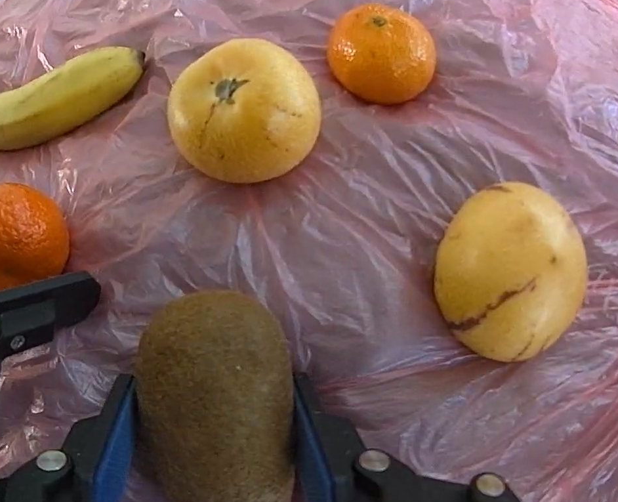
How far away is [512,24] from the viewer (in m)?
0.164

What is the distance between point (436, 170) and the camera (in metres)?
0.142

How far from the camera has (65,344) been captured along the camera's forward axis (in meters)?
0.117

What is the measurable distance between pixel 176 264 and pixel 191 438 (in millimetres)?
62

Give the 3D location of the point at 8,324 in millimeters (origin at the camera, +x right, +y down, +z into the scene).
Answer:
(-81, 20, 87)

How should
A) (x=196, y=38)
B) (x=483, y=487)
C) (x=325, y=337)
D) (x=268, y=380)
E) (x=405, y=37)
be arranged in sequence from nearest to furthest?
(x=483, y=487)
(x=268, y=380)
(x=325, y=337)
(x=405, y=37)
(x=196, y=38)

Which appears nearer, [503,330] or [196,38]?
[503,330]

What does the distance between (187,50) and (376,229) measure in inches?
4.53

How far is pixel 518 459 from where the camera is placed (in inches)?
3.79

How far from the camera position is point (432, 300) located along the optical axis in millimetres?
126

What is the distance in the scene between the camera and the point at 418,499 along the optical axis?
2.56 inches

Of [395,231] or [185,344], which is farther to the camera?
[395,231]

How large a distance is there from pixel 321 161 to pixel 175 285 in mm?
68

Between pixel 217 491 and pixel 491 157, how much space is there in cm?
14.0

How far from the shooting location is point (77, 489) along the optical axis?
2.30 inches

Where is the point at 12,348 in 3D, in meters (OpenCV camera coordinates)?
(-0.080, 0.027, 0.087)

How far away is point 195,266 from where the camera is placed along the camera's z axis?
128 mm

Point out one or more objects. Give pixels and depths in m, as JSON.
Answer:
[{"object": "kiwi", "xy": [216, 402], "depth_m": 0.087}]
